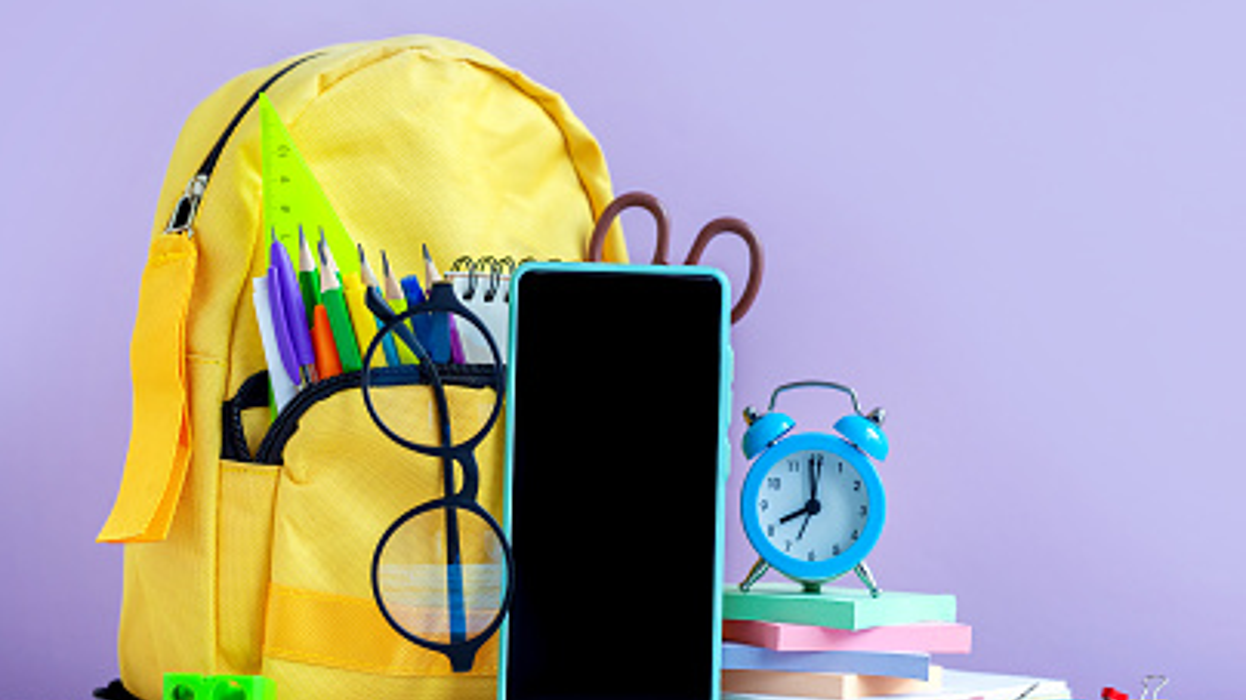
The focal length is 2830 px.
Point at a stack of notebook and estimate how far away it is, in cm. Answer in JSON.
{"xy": [858, 661], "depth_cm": 103.7}
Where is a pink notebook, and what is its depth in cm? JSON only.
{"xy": [852, 636], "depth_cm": 104.1}
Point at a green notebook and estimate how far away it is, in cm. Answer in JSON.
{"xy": [837, 605], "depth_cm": 103.5}
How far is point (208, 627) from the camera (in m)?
1.01
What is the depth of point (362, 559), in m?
1.01
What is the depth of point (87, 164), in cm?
120.9
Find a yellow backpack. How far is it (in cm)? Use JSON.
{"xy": [322, 470], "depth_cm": 101.1}
